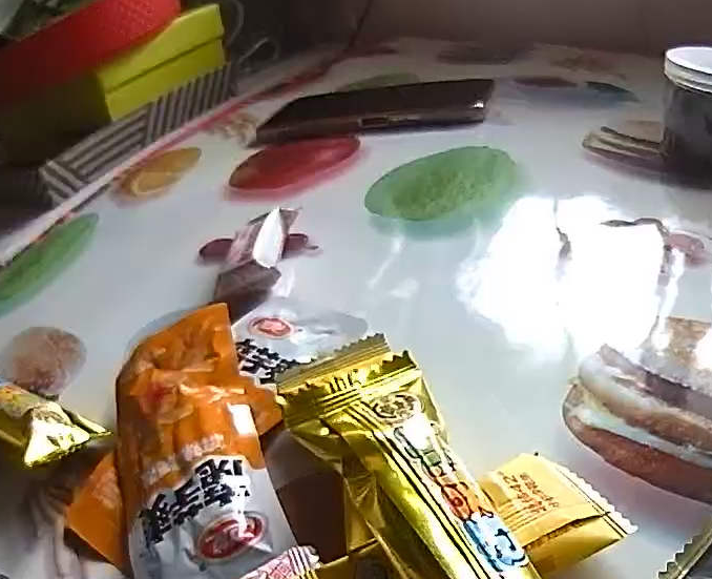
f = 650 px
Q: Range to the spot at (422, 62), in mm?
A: 576 mm from the camera.
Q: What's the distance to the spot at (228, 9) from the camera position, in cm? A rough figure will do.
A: It's 64 cm away.
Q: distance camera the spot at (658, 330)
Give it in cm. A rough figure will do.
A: Its depth is about 21 cm.
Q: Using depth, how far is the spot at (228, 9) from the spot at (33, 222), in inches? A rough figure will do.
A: Straight line: 12 in.
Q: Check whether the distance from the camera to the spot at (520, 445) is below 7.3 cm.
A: No
